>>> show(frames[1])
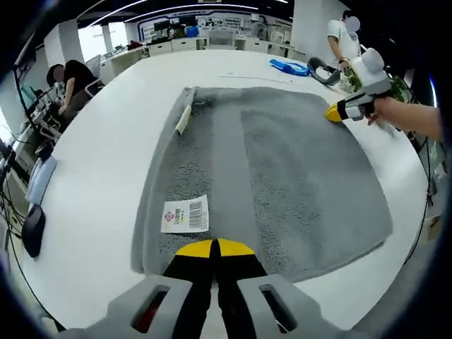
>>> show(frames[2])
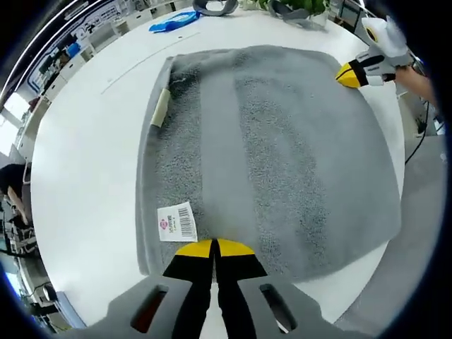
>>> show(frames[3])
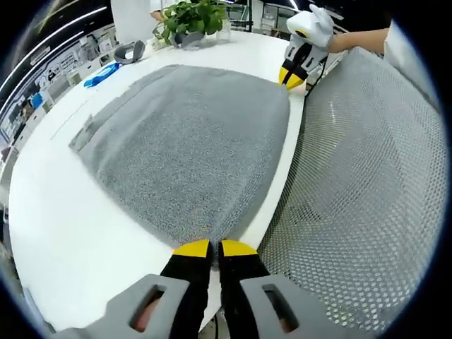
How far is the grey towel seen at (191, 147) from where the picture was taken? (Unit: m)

0.170m

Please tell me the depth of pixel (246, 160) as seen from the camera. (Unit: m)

0.161m

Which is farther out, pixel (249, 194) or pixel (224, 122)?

pixel (224, 122)

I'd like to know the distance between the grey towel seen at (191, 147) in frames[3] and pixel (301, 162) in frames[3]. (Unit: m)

0.138m

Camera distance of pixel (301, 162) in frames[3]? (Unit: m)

0.169m

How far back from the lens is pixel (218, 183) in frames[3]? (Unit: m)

0.146m

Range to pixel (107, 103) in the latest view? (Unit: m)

0.256m

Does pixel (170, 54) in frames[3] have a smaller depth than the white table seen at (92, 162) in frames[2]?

no

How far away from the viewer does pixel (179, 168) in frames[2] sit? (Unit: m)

0.128m

